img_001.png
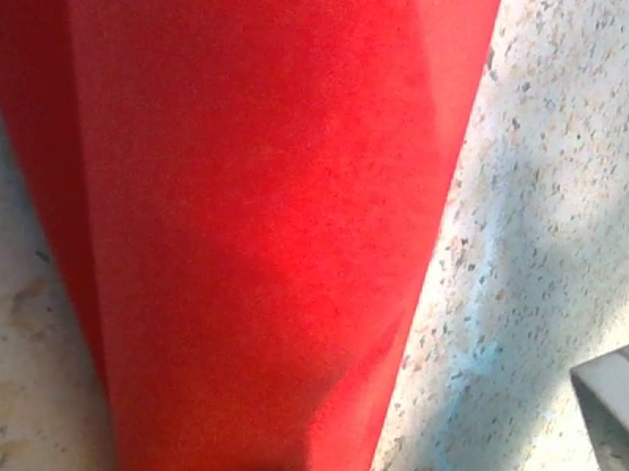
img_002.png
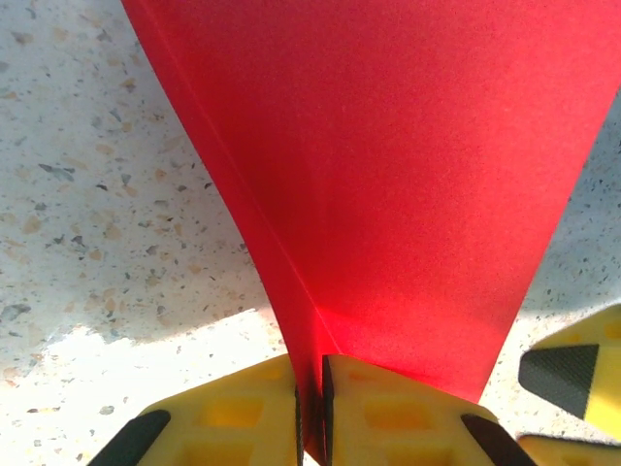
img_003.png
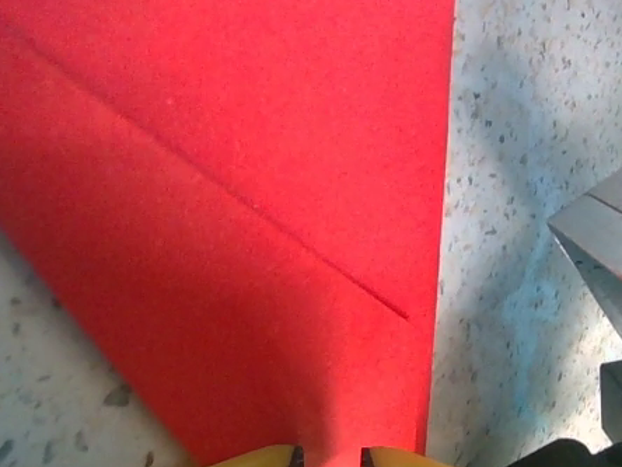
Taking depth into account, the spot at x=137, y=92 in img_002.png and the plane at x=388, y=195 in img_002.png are 6.3 centimetres apart.
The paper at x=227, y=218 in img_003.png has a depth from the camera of 7.2 centimetres.
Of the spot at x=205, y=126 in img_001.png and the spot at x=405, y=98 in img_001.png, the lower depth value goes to the spot at x=205, y=126 in img_001.png.
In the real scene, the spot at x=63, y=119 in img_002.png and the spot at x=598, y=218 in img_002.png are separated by 18.6 centimetres, point to point.
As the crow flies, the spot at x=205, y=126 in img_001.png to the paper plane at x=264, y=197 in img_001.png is 1.2 centimetres.
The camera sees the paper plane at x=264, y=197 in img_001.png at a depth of 7.0 centimetres.
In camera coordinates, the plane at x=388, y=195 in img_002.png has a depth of 9.2 centimetres.
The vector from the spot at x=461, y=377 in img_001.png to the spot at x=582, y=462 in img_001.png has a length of 18.1 centimetres.
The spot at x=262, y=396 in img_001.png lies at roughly 7.9 centimetres from the camera.
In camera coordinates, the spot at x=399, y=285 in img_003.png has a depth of 9.9 centimetres.
